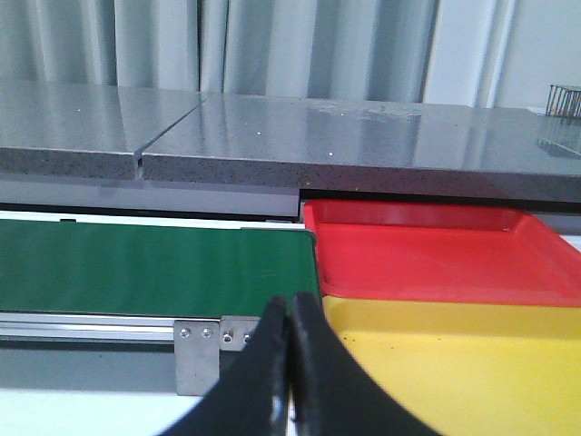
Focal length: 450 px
Which way should the camera pan to bring the green conveyor belt at (59, 267) to the middle of the frame: left or right?
left
Which vertical rule-of-thirds line is the green conveyor belt at (59, 267) nearer to: right or left?
left
Would you be wrong to say the yellow tray at (473, 368) is in neither the centre nor the left of the picture?
no
